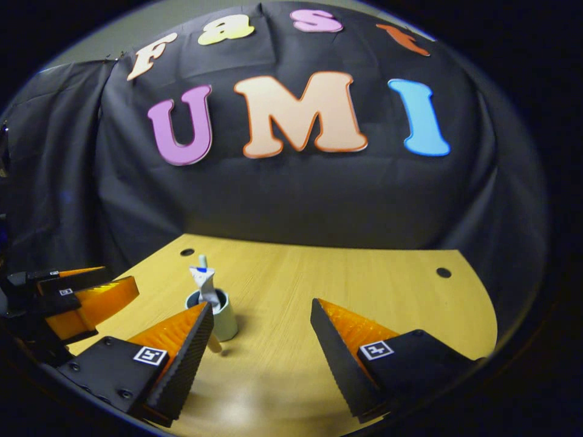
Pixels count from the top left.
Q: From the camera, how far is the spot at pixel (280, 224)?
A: That's 64.6 centimetres.
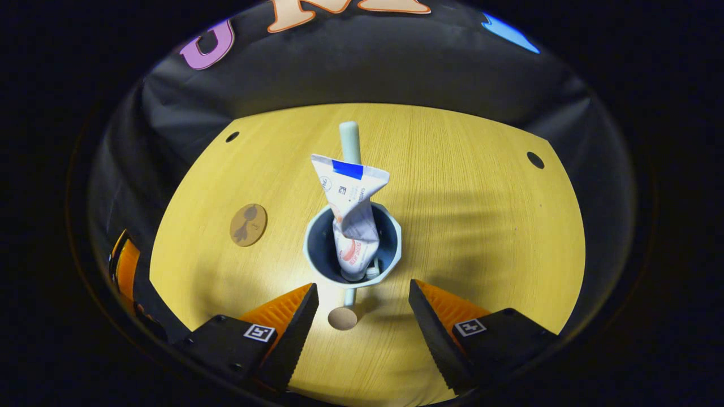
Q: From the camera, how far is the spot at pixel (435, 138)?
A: That's 31.1 centimetres.
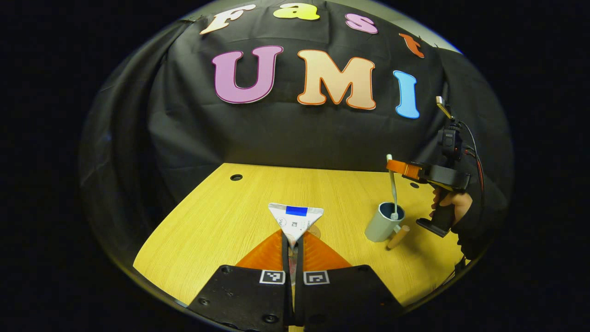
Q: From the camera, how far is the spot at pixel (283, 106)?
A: That's 53.7 centimetres.
